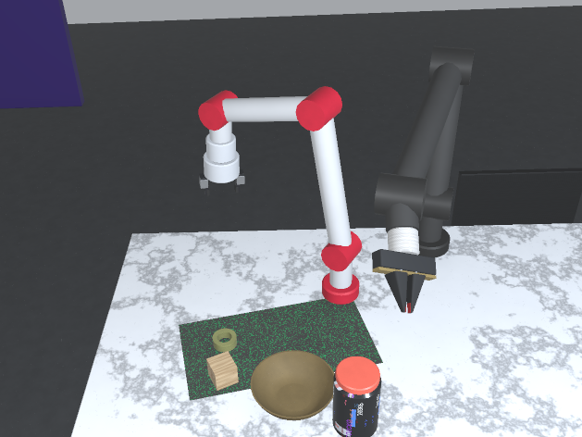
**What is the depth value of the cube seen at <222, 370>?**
4.3 ft

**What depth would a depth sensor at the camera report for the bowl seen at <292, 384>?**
4.3 ft

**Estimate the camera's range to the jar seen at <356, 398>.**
3.8 ft

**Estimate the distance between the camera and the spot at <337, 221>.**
4.6 ft

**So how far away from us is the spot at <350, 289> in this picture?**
4.9 ft

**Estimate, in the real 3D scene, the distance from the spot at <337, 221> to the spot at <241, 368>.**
1.2 ft

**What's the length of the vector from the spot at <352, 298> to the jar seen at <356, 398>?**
1.3 ft

